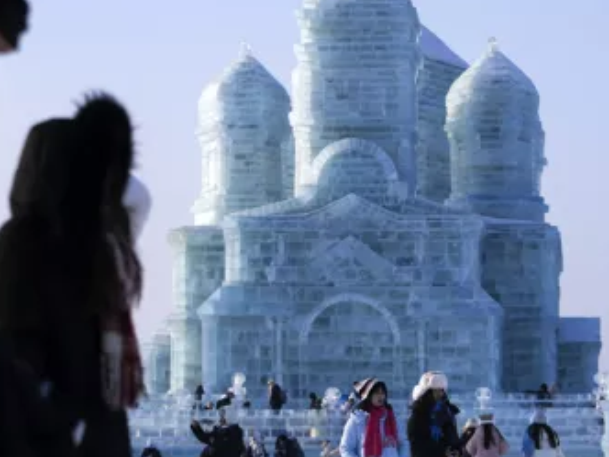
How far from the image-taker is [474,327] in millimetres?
45040

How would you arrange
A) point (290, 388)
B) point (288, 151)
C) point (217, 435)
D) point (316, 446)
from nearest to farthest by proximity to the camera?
point (217, 435), point (316, 446), point (290, 388), point (288, 151)

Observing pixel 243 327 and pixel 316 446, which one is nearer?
pixel 316 446

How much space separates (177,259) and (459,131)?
21.8 feet

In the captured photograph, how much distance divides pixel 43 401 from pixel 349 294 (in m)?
41.4

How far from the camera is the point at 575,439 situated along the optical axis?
37.2m

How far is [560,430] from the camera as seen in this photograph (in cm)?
3735

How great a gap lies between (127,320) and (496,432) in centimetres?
1931

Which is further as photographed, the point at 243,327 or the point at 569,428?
the point at 243,327

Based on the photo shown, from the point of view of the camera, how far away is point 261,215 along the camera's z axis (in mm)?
45928

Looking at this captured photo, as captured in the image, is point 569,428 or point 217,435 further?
point 569,428

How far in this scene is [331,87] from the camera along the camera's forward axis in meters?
48.1

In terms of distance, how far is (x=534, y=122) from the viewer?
5178cm

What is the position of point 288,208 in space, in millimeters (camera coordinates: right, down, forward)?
(-297, -384, 46287)

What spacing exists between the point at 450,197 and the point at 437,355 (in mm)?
8725

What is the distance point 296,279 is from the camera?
45590 mm

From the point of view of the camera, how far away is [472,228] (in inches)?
1798

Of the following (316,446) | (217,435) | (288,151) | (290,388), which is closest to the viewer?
(217,435)

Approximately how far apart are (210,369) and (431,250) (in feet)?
15.6

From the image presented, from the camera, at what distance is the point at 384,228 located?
45725 millimetres

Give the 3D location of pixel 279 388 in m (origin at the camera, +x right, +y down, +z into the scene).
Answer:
(-0.42, 2.72, 41.37)

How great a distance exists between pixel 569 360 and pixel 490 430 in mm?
29619

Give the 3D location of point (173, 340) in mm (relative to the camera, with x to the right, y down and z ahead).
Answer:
(-2801, 2392, 51991)
